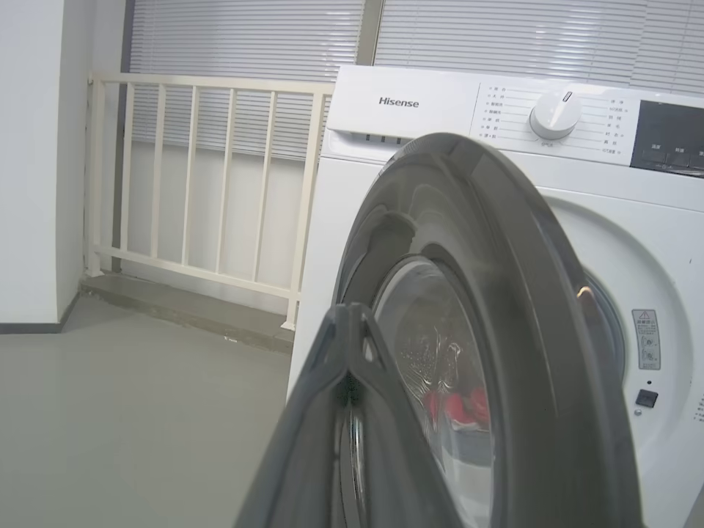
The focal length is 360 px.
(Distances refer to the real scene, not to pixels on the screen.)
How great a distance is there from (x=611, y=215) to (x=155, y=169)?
56.72 inches

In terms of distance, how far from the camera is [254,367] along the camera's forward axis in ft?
3.998

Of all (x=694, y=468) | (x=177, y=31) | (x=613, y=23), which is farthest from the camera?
(x=177, y=31)

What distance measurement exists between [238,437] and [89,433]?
1.172ft

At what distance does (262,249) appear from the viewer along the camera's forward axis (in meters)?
1.325

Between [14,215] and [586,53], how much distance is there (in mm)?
1890

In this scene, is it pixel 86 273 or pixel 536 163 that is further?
pixel 86 273

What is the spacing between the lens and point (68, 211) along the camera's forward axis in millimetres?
1292

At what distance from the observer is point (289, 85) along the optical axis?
1.119 m

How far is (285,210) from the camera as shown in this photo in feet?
4.164

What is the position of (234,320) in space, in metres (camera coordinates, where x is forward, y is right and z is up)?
(1.367, -0.453, -0.222)

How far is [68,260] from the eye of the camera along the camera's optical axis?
1.338 metres

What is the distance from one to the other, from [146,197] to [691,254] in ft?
5.205

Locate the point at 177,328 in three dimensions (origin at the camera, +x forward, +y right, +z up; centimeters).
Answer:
(143.0, -70.9, -26.3)

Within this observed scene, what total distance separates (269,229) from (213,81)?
54.2 centimetres

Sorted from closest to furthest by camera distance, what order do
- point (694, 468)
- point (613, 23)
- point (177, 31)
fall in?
point (694, 468), point (613, 23), point (177, 31)

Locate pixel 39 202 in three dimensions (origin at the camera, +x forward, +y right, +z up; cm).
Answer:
(119.1, -109.7, 21.7)

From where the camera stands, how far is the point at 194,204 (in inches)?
53.13

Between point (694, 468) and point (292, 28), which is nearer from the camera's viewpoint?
point (694, 468)

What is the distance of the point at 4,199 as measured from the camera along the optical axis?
114.9 cm

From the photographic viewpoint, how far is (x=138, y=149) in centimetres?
135.4

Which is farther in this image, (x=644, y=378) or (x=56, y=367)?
(x=56, y=367)

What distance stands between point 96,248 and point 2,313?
1.273ft
